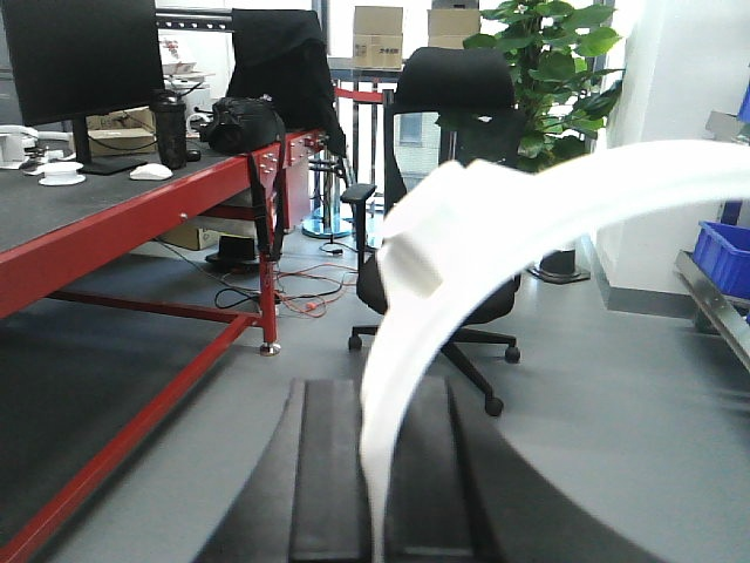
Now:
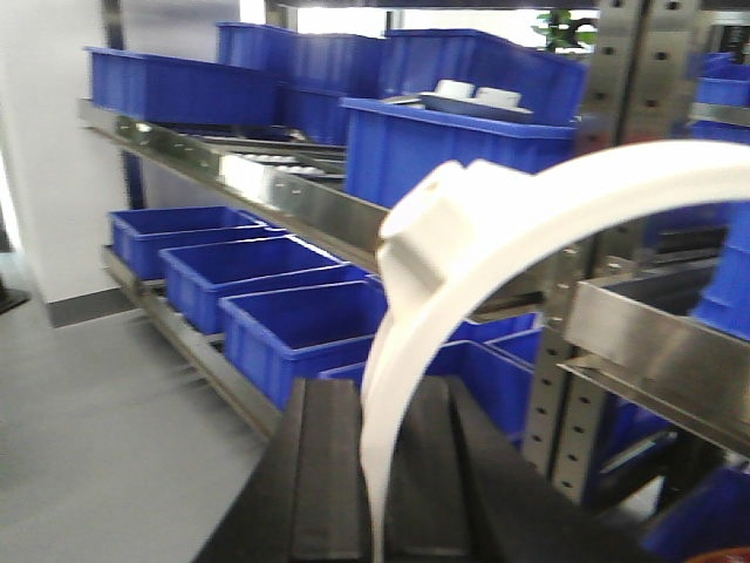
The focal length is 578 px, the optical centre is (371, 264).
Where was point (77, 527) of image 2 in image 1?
[210, 456]
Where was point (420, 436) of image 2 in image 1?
on the gripper
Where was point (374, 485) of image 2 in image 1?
moved
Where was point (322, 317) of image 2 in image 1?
hidden
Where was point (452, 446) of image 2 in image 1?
on the gripper
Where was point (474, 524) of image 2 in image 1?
on the gripper
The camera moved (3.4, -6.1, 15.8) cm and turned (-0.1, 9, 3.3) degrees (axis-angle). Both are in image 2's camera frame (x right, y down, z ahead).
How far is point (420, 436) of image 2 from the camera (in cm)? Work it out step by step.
In image 1: it moves with the camera, so can't triangulate
Depth by eye ~ 9.5 cm
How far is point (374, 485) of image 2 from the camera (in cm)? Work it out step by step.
In image 1: it moved, so can't triangulate
Depth by eye ~ 8.8 cm
